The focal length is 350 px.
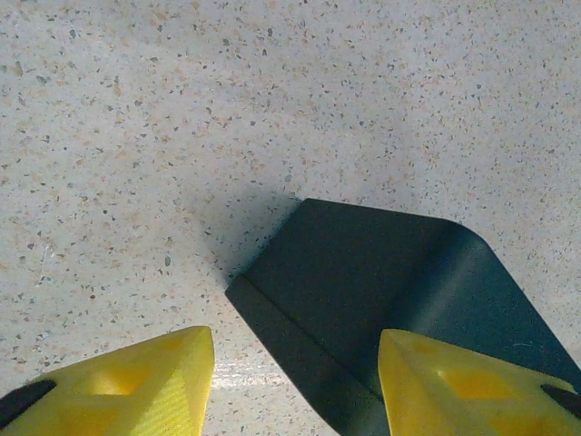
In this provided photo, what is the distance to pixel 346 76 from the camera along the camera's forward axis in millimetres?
223

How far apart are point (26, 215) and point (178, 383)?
0.484 feet

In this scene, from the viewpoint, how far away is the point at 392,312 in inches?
4.45

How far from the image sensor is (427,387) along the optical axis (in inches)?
2.46

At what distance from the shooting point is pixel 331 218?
17.9 centimetres

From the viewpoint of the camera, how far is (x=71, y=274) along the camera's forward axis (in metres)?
0.179

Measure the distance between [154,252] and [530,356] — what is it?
0.595 feet

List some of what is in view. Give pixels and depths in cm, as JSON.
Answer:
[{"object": "box", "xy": [381, 272], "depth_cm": 12.6}]

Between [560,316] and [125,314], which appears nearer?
[125,314]

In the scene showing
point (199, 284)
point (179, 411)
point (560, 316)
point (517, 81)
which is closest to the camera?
point (179, 411)

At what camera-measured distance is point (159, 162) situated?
0.615 ft

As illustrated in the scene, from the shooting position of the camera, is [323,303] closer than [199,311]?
Yes

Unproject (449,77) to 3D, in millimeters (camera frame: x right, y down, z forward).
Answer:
(116, -102, 256)

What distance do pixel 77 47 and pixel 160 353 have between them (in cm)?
16.0

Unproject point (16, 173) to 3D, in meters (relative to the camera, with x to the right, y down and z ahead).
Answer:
(-0.128, -0.020, 0.164)

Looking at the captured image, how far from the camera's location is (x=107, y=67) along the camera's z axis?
0.563ft

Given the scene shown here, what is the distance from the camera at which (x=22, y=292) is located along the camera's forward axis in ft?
0.563

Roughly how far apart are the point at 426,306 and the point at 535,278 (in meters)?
0.292
